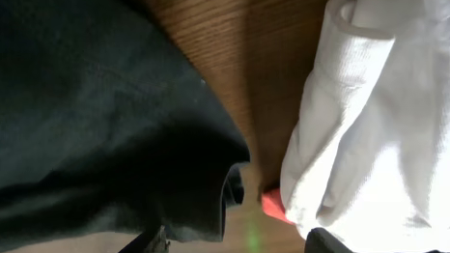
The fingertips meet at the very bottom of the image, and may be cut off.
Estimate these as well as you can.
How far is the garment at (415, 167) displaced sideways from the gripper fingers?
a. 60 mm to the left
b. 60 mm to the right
b.
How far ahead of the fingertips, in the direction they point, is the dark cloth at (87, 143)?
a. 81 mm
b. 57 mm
b.
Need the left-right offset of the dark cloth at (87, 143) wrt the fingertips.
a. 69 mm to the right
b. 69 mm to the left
b.
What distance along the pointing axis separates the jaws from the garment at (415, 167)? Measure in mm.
18 mm.
